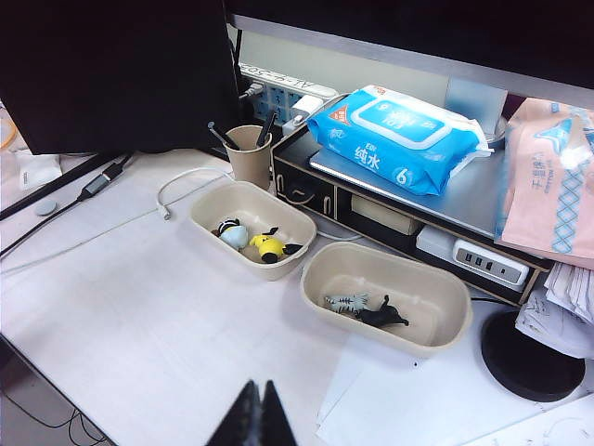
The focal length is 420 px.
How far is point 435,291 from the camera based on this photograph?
1.667ft

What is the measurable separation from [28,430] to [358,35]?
123.7 centimetres

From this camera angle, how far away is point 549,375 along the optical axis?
43.4 cm

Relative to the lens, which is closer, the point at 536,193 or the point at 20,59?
the point at 536,193

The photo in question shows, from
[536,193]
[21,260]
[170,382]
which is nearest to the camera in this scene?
[536,193]

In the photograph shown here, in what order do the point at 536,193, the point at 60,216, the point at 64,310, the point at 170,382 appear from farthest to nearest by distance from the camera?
the point at 60,216 > the point at 64,310 > the point at 170,382 > the point at 536,193

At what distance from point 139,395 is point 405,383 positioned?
0.928ft

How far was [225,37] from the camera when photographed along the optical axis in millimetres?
577

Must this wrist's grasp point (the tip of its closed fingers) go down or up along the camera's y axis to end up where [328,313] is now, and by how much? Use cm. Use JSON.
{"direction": "down", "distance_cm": 6.4}

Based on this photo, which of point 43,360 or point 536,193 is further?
point 43,360

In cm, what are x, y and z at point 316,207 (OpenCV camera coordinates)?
(1.9, -1.9, 58.6)

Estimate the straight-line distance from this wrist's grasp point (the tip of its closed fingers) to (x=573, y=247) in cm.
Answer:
39.1

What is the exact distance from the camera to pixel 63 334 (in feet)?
1.672

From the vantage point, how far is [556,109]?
485 millimetres

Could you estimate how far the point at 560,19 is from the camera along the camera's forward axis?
1.143 ft

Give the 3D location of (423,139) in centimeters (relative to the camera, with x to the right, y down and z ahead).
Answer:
(14.1, -9.5, 49.2)

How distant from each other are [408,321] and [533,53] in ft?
0.992

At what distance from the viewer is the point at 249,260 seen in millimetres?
533

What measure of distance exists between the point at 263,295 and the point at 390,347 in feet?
0.556

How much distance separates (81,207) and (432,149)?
0.545 metres

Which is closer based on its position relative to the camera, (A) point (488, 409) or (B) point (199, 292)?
(A) point (488, 409)

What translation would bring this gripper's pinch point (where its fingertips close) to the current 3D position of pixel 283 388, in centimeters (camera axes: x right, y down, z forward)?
(-1.1, 14.1, 35.6)

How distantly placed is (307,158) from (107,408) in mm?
372

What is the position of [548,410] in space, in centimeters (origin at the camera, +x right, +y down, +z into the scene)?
(24.8, 18.9, 42.4)

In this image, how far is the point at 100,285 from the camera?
22.15 inches

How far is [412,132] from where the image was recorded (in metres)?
0.503

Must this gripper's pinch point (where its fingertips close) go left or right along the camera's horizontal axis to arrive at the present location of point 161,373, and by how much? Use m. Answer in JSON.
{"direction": "left", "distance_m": 0.147}
